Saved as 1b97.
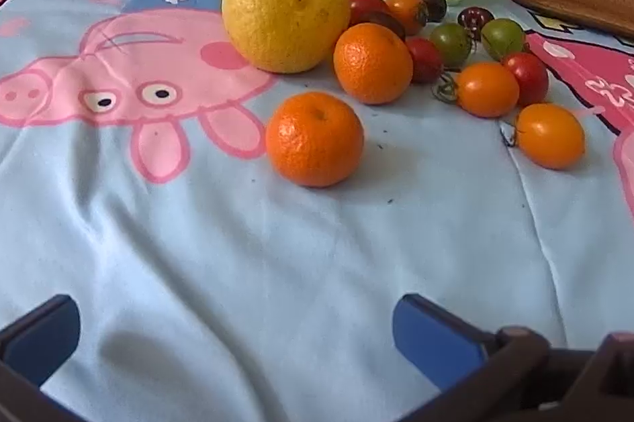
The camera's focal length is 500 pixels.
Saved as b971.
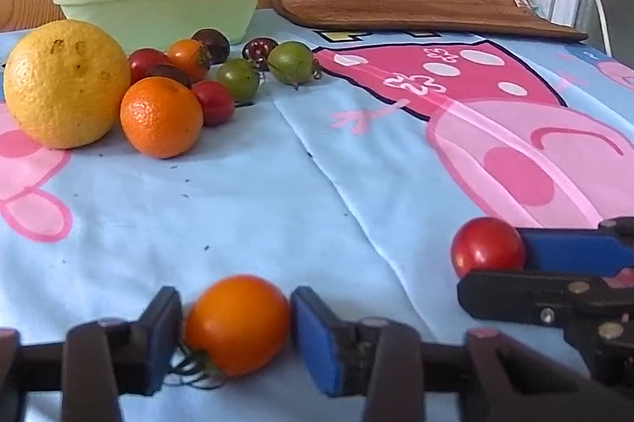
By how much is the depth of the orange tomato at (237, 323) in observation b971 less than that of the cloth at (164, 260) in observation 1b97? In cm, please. 4
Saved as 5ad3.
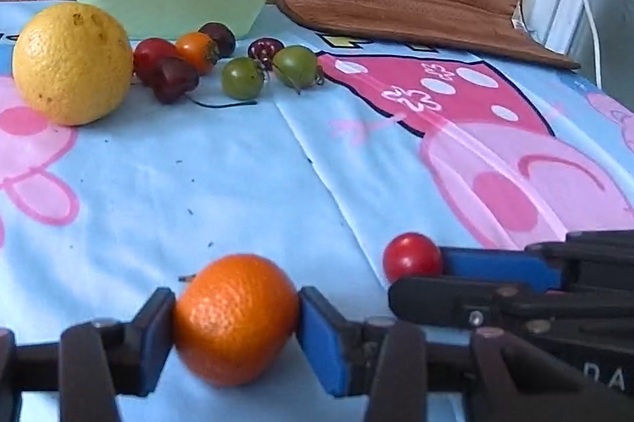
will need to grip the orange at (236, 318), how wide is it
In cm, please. 4
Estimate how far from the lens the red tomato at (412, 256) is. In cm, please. 18
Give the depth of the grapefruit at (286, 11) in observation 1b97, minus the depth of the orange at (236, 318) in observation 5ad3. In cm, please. 10
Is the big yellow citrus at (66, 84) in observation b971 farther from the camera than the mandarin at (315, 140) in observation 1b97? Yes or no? Yes.
